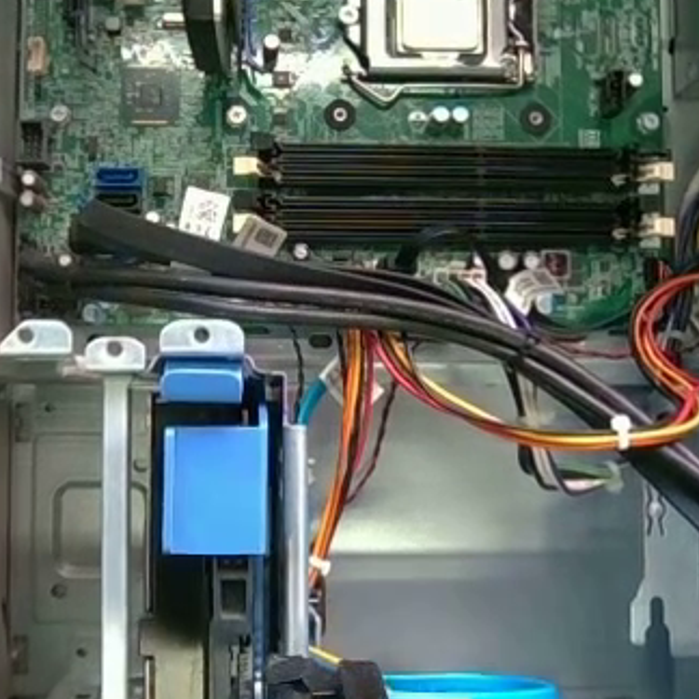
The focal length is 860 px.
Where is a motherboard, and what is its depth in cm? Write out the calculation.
Location: (357, 46)
Edge pixels: (20, 77), (661, 77)
Apparent span = 661 - 20 = 641 px
True span: about 24.6 cm
Distance = focal length * true span / apparent span = 860 * 24.6 / 641 = 33.0 cm
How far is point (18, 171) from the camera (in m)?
0.317
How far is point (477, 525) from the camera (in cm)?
33.4
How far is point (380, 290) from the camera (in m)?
0.259
